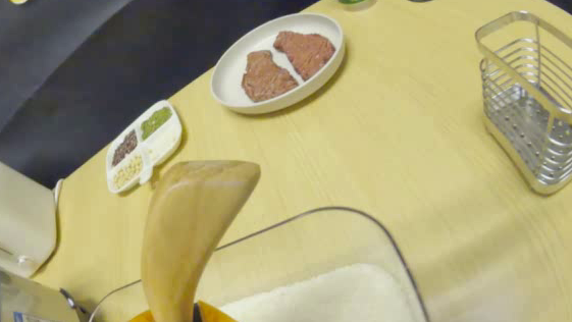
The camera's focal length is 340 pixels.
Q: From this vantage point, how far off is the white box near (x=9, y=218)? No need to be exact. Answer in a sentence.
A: It's roughly 384 mm from the lens.
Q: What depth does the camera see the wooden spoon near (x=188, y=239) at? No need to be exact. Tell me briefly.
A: Estimated at 92 mm.
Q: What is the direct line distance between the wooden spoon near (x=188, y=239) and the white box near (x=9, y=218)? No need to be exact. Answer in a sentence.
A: It's about 509 mm.
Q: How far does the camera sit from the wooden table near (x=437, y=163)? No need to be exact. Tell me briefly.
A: Close to 267 mm.
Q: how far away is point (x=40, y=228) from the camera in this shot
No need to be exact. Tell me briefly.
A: Somewhere near 436 mm.
